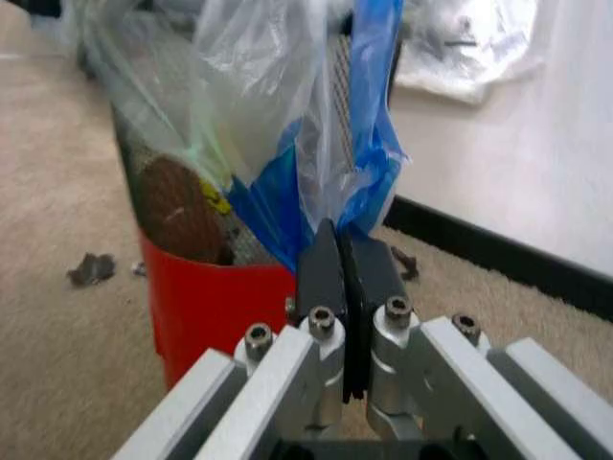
[request] How far into the scene is the point at <89, 286>, counting from the camera?
(A) 295.4cm
(B) 154.3cm
(C) 42.1cm
(D) 80.6cm
[reply] (C)
[request] How far into the scene is the point at <558, 277>, counting from the camera?
(A) 29.2cm
(B) 44.9cm
(C) 19.0cm
(D) 69.0cm
[reply] (B)
[request] How far into the scene is the point at <485, 178>, counting from the camera?
(A) 47.6cm
(B) 73.3cm
[reply] (A)
